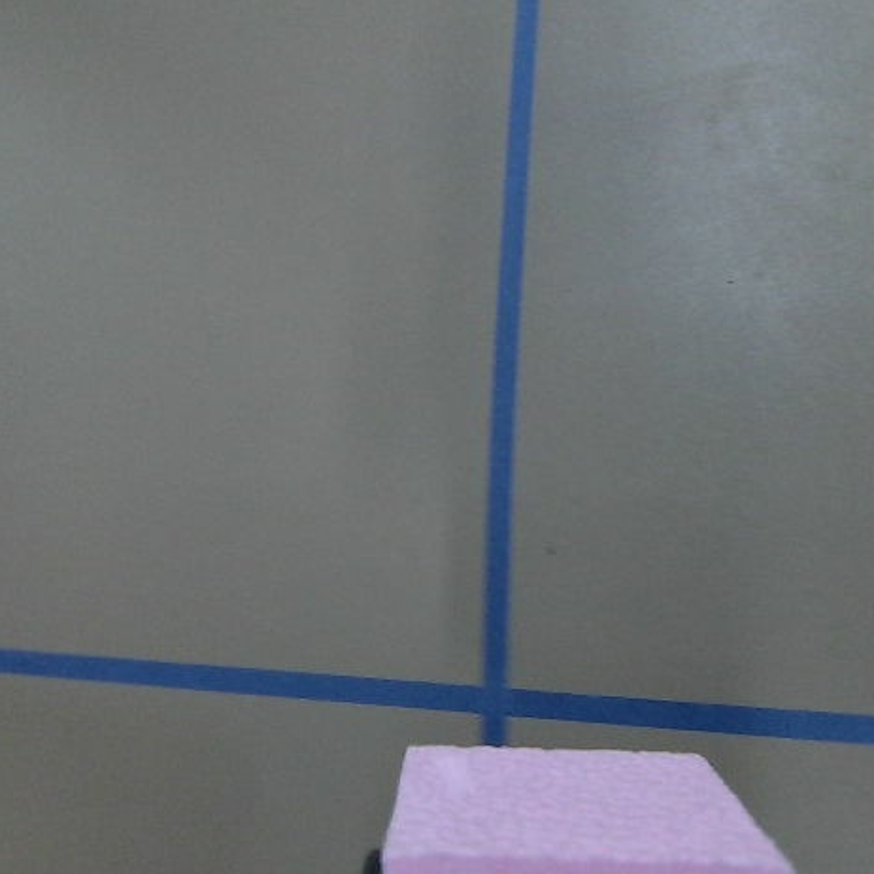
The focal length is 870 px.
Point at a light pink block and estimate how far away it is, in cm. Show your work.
Position in the image: (478, 808)
Edge pixels: (395, 809), (744, 809)
Span in the image = 744 - 395 = 349 px
Real span: about 4.6 cm
Distance = focal length * real span / span in the image = 870 * 4.6 / 349 = 11.5 cm
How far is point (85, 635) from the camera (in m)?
0.375
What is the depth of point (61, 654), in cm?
37.3
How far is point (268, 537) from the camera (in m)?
0.367
